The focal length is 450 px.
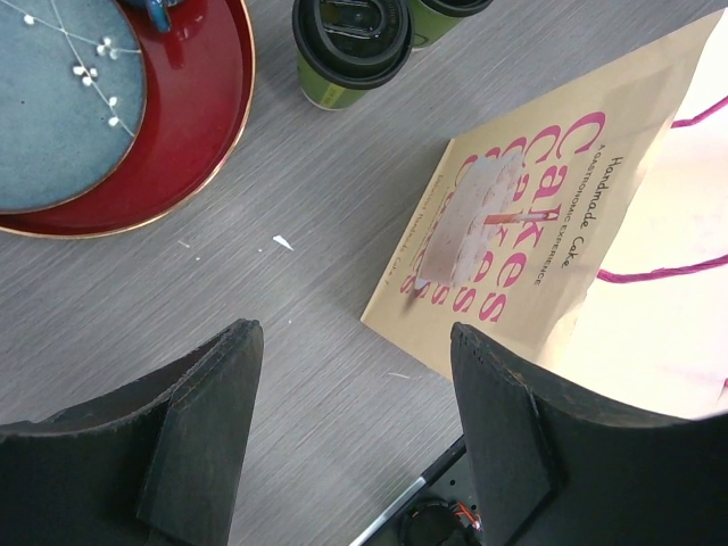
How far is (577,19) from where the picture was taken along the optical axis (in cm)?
48.6

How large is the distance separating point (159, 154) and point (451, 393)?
36.6 cm

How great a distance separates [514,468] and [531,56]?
1.627 ft

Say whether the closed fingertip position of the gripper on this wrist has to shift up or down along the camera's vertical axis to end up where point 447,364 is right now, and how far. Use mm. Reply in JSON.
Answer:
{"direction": "down", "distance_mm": 34}

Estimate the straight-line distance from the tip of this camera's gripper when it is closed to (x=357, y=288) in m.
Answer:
0.294

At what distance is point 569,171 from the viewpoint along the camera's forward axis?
0.243 meters

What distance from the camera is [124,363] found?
0.394m

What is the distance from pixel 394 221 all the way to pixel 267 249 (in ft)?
0.418

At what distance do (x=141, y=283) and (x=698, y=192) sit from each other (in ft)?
1.414

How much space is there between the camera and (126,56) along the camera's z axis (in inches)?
14.06

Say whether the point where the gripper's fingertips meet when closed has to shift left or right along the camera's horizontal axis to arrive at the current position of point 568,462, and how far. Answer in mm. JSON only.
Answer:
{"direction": "right", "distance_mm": 34}

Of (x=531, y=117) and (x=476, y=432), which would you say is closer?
(x=476, y=432)

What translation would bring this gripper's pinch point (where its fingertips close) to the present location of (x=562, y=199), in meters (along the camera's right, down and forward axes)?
(0.108, -0.059, 0.087)

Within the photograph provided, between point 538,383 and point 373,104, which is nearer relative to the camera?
point 538,383

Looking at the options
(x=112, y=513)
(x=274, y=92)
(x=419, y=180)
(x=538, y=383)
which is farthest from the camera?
(x=419, y=180)

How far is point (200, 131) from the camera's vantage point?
0.394 metres

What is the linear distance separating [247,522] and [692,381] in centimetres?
39.2

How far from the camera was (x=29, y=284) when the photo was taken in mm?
372

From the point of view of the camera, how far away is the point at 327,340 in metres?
0.438

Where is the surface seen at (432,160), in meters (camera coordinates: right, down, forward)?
(0.069, -0.117, 0.455)

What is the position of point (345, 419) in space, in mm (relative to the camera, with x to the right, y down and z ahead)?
(-20, 144, 448)

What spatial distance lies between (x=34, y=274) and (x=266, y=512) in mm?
302

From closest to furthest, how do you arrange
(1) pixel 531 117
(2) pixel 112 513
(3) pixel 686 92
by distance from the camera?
(2) pixel 112 513 < (3) pixel 686 92 < (1) pixel 531 117

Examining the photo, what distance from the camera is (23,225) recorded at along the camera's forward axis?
0.351 meters

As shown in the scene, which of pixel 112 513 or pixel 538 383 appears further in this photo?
pixel 538 383

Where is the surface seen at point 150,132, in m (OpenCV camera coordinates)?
(-0.185, -0.124, 0.384)

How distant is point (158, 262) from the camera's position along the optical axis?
0.396 meters
